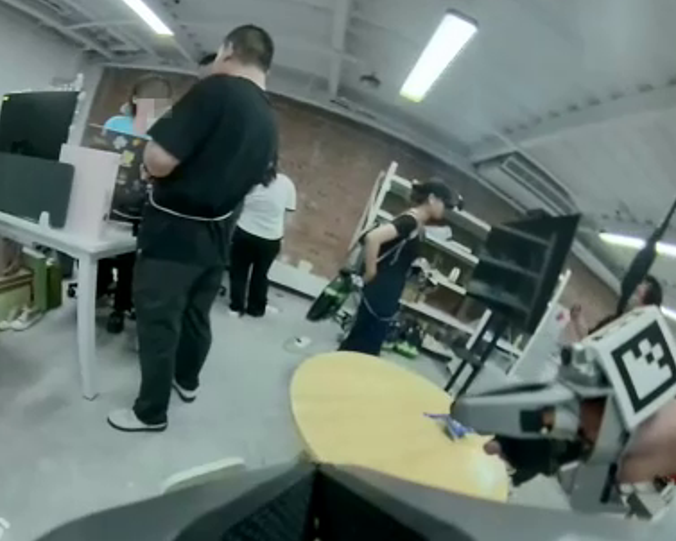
Query: camera to the spot at pixel 341,292 distance pls
(in m) Reply in plain English.
Result: The camera is separated from the spot at pixel 341,292 by 1.70 m.
Query: From the camera's point of view, is the spot at pixel 355,196 or the spot at pixel 524,124 farther away? Reply in plain English.
Result: Between the spot at pixel 524,124 and the spot at pixel 355,196, the one lying at greater depth is the spot at pixel 355,196.
Query: Looking at this photo, what's the depth of the spot at pixel 226,194? (in m) Reply in plain English.
Result: The scene depth at the spot at pixel 226,194 is 0.84 m.
Query: Please verify whether the lens is less than 1 m from the spot at pixel 164,206.
Result: yes
Query: What is the direct line distance between the spot at pixel 164,206 and the spot at pixel 524,124? (in m) Reply in plain English.
Result: As the crow flies, the spot at pixel 164,206 to the spot at pixel 524,124 is 3.36 m.
